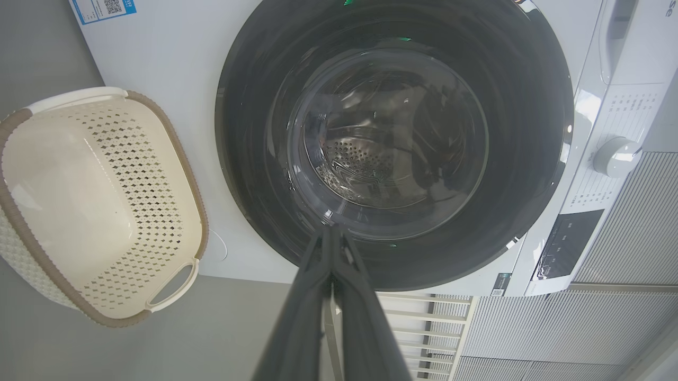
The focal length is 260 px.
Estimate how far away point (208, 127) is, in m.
0.389
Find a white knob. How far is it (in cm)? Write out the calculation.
Location: (617, 156)
Edges: (608, 176), (624, 137)
Apparent size = √((624 - 608)² + (176 - 137)²) = 42 px
Real size ≈ 5.2 cm
Depth = focal length · real size / apparent size = 260 · 5.2 / 42 = 32.2 cm
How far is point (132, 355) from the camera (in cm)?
44.5
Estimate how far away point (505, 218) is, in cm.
34.7
